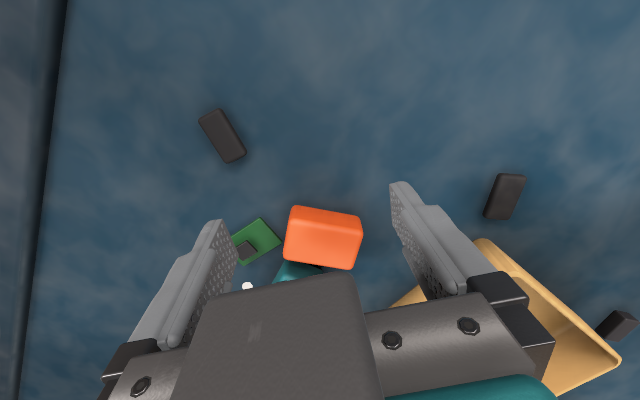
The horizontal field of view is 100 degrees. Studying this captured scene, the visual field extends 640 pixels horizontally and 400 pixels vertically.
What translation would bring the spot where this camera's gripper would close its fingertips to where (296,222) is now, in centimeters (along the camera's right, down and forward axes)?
(-1.2, 0.5, 4.6)

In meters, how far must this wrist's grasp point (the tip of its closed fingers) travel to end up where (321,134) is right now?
0.08

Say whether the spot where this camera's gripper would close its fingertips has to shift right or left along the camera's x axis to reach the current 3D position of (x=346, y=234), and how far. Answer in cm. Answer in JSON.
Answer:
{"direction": "right", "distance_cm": 2.6}

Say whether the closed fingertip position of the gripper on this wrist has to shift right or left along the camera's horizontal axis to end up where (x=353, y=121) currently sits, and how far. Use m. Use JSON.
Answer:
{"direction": "right", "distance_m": 0.031}

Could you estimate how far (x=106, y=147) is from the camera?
20.9 cm

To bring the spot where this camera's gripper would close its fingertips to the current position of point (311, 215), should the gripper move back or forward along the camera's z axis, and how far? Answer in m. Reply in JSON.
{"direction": "forward", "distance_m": 0.056}

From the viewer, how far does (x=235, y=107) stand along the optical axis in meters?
0.20

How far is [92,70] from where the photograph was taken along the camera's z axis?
186 mm

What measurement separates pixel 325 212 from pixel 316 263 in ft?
0.14

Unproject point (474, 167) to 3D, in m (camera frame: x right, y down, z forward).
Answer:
(0.123, -0.026, 0.214)

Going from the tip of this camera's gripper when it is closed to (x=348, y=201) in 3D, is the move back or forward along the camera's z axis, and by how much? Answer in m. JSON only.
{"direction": "forward", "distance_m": 0.070}

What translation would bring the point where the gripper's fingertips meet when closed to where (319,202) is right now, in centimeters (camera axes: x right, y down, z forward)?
(0.5, -1.0, 7.1)

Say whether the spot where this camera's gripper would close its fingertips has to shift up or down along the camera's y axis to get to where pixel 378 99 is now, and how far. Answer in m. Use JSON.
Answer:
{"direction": "up", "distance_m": 0.084}

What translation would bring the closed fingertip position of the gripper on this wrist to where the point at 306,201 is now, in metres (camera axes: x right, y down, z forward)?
(-0.006, -0.011, 0.070)

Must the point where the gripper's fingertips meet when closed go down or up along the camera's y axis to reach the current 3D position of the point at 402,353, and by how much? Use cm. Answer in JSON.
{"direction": "down", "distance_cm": 2.2}

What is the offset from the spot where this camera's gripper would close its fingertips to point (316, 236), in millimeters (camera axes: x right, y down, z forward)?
(3, 16, 50)

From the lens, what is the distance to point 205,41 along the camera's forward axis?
0.18m

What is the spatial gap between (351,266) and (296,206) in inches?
2.63

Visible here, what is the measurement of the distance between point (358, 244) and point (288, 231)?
56mm

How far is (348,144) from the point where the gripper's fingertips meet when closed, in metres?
0.08
